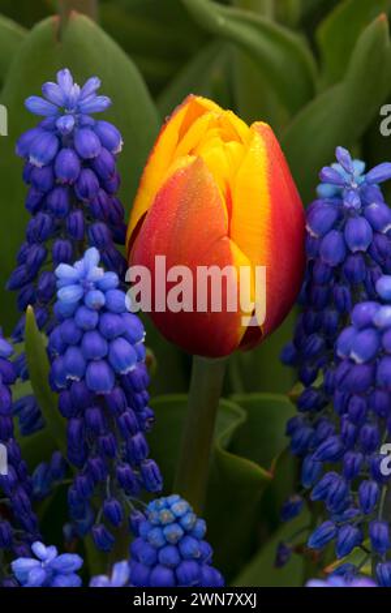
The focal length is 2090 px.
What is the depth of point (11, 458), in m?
0.471
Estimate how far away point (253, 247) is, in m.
0.461
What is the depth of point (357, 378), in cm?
43.4
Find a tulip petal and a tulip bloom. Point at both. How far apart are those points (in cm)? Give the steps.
Tulip petal: at (267, 224), depth ≈ 46.0 cm
Tulip bloom: at (219, 223), depth ≈ 45.7 cm
Difference across the image ≈ 1.1 cm
Depth difference = 46.0 - 45.7 = 0.3 cm
Straight-line distance = √(difference across the image² + depth difference²) = √(1.1² + 0.3²) = 1.1 cm
